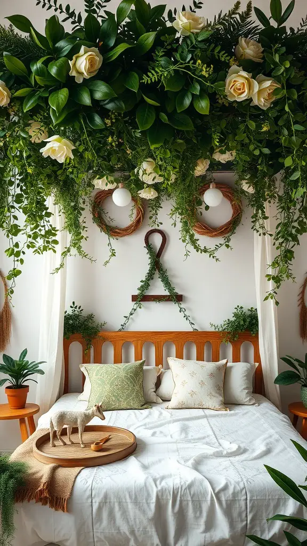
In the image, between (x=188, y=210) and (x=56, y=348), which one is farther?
(x=56, y=348)

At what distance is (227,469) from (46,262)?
230 cm

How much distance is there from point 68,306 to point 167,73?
340 centimetres

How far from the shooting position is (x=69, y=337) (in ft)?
13.4

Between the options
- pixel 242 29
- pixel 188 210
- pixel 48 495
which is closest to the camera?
pixel 242 29

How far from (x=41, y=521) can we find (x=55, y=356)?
180cm

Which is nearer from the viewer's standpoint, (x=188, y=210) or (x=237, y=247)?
(x=188, y=210)

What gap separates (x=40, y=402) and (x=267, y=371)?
193cm

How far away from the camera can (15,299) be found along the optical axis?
422 cm

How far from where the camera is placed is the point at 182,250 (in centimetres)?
425

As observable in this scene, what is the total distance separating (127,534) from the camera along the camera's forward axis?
7.16 feet

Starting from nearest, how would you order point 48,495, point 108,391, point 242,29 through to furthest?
point 242,29 → point 48,495 → point 108,391

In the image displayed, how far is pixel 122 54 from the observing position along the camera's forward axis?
104cm

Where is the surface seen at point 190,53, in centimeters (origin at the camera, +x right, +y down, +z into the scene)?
(8, -48, 102)

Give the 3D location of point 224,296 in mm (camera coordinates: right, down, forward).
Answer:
(645, 215, 4238)

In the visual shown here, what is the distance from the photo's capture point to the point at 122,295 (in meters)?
4.24

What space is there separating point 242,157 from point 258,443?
6.97ft

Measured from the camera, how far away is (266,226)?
396cm

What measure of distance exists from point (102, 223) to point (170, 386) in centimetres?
155

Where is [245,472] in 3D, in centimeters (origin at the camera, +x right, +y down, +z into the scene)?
(47, 102, 240)

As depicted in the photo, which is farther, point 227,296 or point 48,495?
point 227,296

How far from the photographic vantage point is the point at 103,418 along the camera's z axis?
8.80 ft

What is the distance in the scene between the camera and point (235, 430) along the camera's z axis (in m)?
3.09
